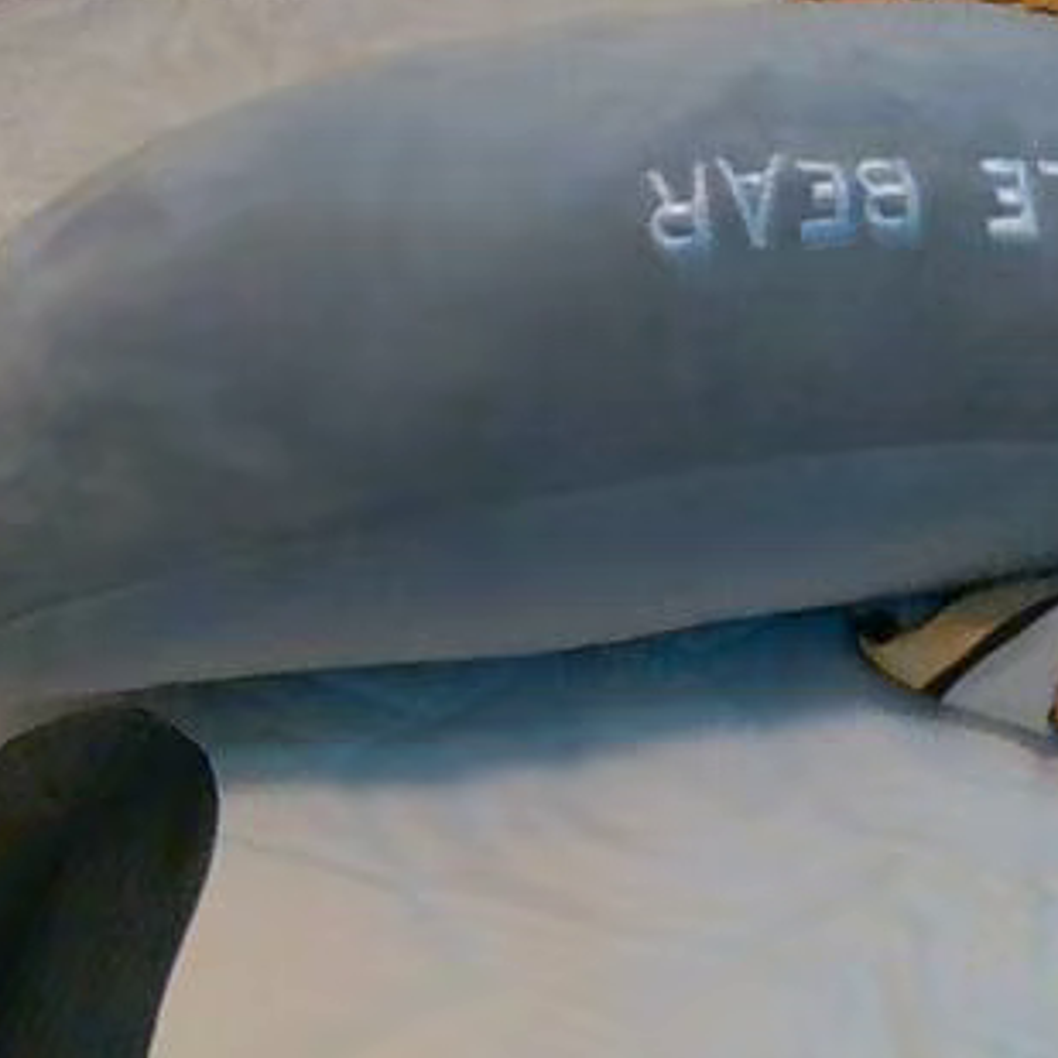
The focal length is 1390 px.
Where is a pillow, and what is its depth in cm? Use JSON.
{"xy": [600, 330], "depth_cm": 30.4}
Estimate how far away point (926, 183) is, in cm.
30.3
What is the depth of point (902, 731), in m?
0.37
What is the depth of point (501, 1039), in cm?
32.2
